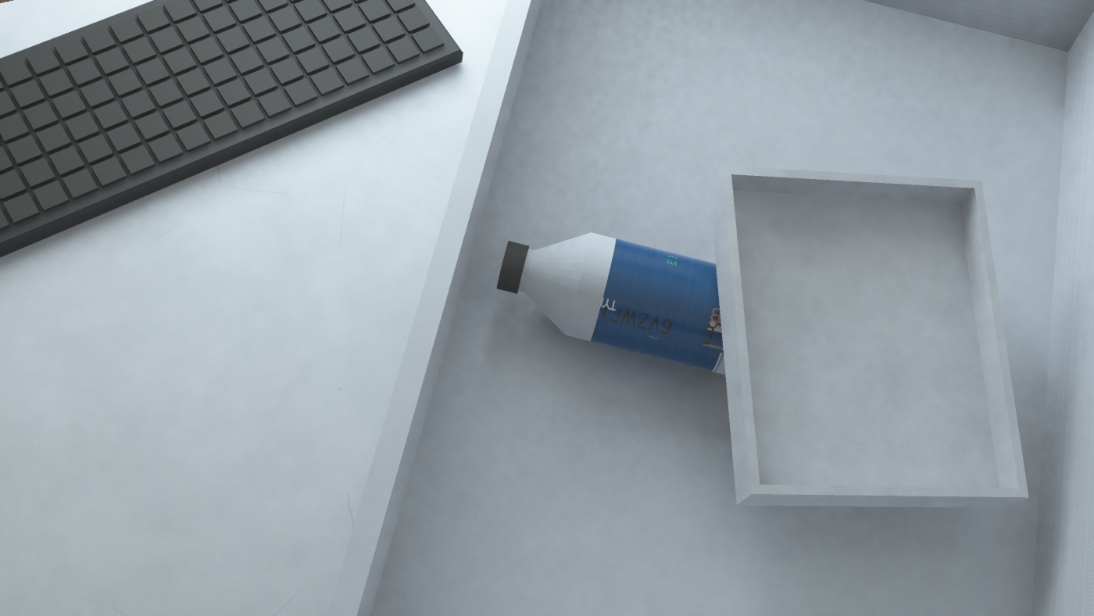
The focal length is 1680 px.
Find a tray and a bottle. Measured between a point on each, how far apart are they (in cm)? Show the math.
Tray: pixel (863, 342), depth ≈ 99.0 cm
Bottle: pixel (623, 296), depth ≈ 98.4 cm
Difference across the image ≈ 14.4 cm
Depth difference = 99.0 - 98.4 = 0.6 cm
Total distance = √(difference across the image² + depth difference²) = √(14.4² + 0.6²) = 14.4 cm
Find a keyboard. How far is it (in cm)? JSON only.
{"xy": [188, 95], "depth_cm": 107.0}
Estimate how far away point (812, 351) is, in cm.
98.1
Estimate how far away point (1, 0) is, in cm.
223.3
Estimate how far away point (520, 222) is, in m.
1.071
